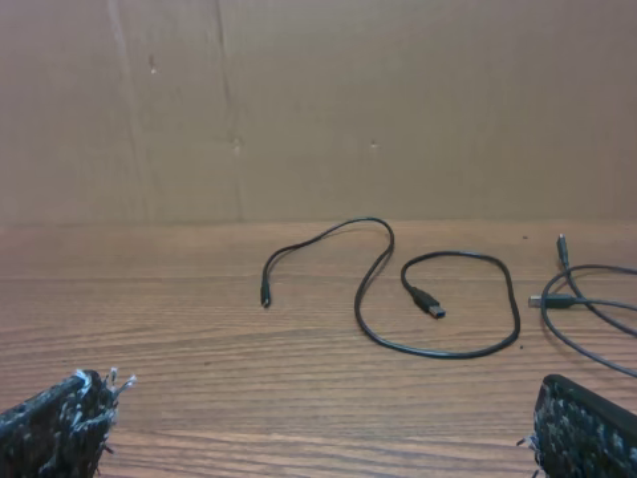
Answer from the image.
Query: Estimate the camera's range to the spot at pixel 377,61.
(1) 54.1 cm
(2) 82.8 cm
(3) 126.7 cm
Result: (1)
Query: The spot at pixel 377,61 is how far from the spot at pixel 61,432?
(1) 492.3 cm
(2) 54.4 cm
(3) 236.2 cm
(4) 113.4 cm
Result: (2)
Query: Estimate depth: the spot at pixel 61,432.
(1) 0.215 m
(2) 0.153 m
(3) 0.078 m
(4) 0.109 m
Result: (3)
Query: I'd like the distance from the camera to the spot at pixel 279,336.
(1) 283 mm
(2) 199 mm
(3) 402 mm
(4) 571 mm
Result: (3)
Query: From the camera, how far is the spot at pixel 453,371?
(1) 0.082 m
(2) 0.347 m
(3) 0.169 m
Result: (2)
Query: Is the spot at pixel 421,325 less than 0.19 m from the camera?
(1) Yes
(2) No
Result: (2)
